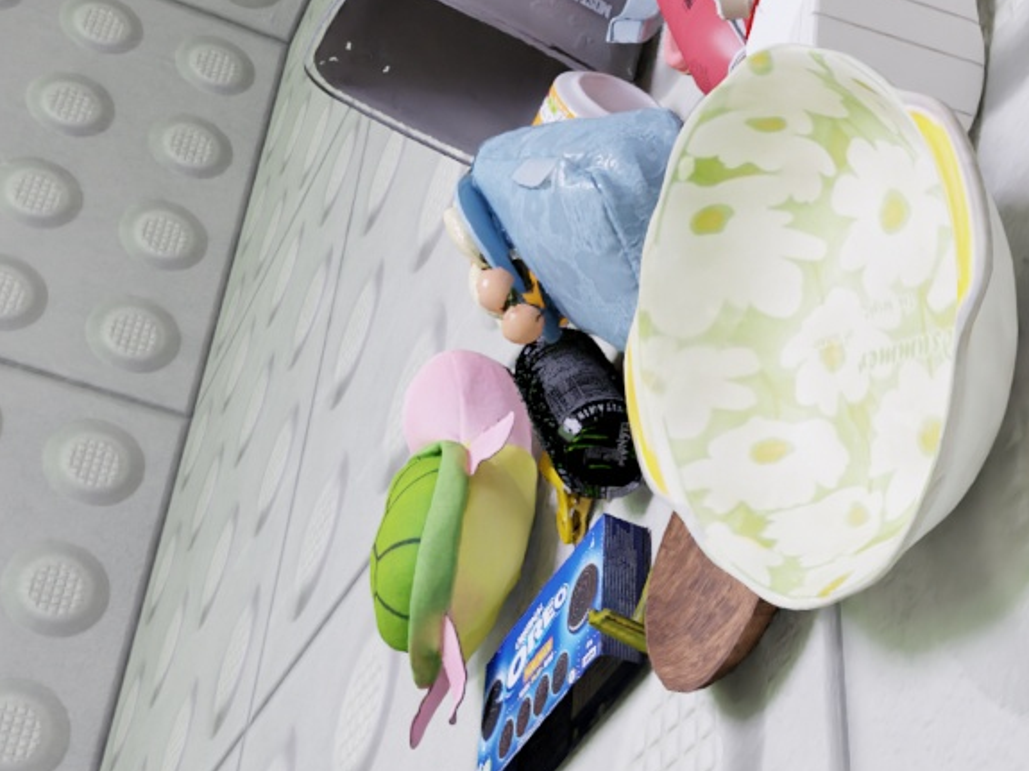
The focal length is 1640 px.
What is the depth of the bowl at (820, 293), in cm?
56.4
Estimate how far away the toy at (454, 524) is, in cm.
91.9
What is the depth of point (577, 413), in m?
0.82
